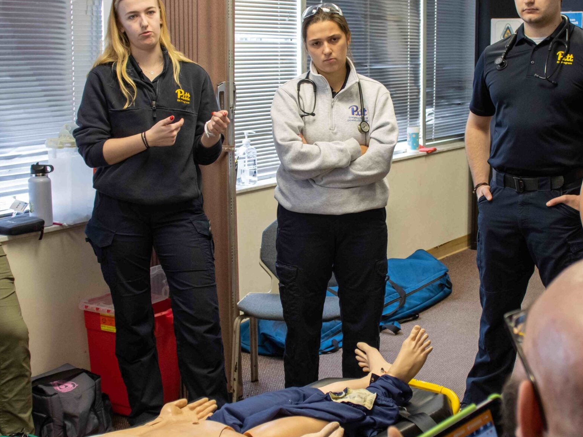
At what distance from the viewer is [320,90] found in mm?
2938

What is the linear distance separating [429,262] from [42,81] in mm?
2608

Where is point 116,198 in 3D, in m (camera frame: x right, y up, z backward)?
(-0.63, 0.07, -2.92)

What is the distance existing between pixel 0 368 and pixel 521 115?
2.01 meters

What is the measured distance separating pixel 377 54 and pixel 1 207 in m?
2.68

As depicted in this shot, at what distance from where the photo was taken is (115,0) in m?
2.94

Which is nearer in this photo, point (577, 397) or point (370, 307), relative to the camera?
point (577, 397)

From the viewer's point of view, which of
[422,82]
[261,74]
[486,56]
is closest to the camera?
[486,56]

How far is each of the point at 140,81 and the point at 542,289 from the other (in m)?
2.99

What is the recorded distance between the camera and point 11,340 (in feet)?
9.46

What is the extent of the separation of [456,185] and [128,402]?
3.37 m

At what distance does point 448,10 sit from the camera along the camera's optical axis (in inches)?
227

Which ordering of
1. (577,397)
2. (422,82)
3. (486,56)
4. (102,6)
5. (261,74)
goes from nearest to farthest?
(577,397), (486,56), (102,6), (261,74), (422,82)

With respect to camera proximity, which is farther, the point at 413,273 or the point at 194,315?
the point at 413,273

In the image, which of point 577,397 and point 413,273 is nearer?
point 577,397

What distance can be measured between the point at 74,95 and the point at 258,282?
4.52 feet

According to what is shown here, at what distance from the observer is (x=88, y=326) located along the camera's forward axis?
3.38 metres

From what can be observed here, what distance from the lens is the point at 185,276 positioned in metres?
2.97

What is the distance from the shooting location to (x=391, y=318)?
4344 mm

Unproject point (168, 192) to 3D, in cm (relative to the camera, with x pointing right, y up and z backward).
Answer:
(-44, 9, -290)

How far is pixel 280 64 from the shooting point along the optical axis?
4.47m

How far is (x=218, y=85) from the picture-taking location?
320 centimetres

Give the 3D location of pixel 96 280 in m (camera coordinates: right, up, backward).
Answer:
(-0.84, -0.27, -3.50)
